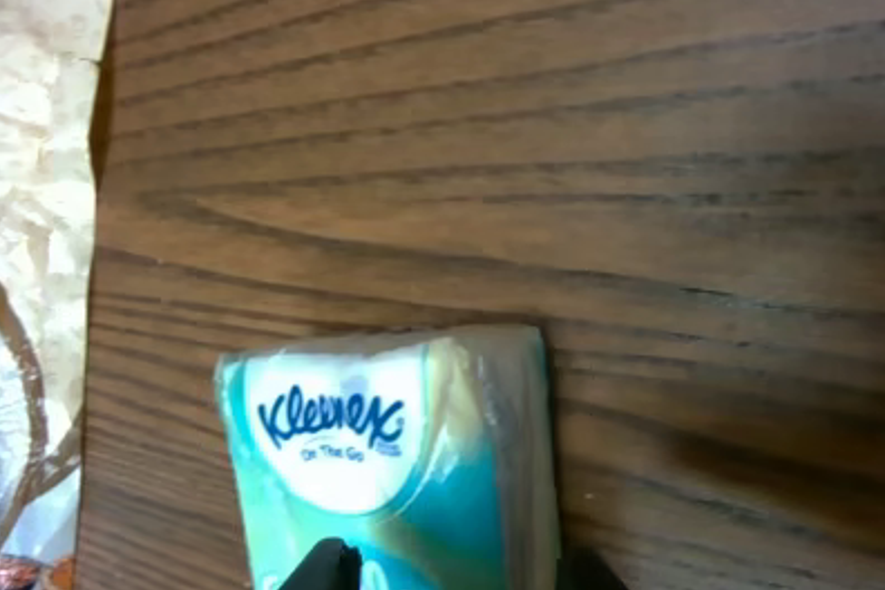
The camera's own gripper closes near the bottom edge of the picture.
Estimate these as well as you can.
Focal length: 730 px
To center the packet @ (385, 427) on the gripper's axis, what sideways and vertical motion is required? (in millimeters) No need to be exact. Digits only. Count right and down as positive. -12, -15
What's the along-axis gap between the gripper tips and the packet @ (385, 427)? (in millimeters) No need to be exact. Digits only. 12
